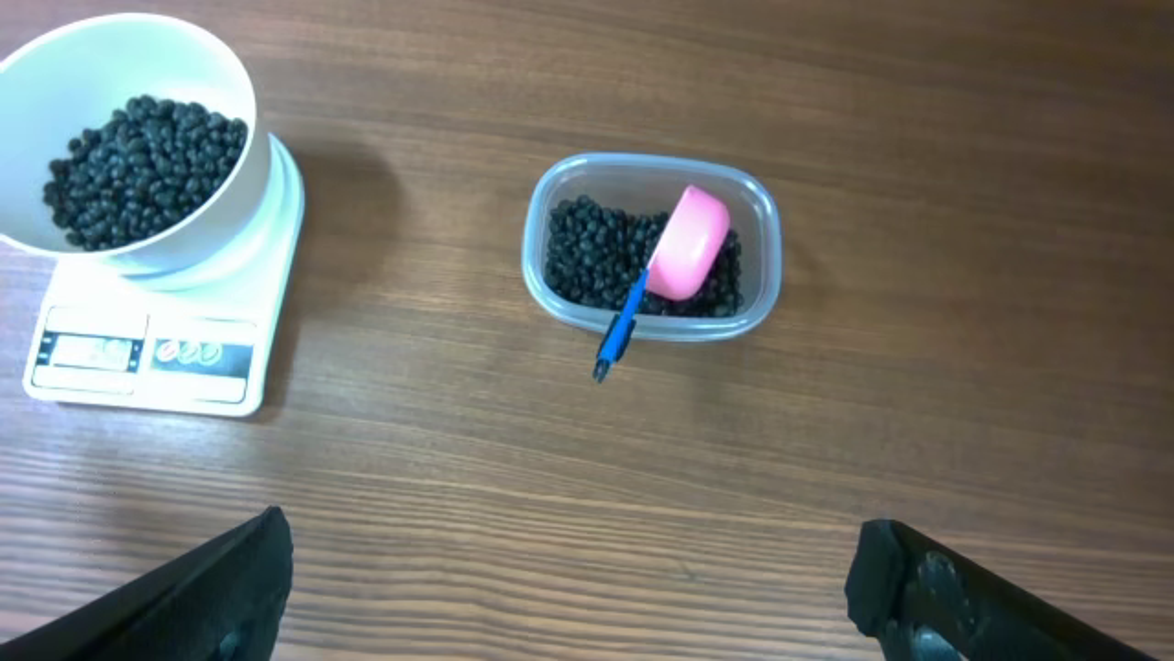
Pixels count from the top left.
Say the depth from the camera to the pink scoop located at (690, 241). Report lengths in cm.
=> 36.3 centimeters.
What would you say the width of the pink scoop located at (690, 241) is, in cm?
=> 3.7 centimeters.
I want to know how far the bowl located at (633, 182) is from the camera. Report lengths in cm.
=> 40.4 centimeters.
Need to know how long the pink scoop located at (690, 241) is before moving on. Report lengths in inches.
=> 2.7 inches.
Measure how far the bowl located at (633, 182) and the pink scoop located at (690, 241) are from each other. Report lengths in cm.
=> 6.9 centimeters.
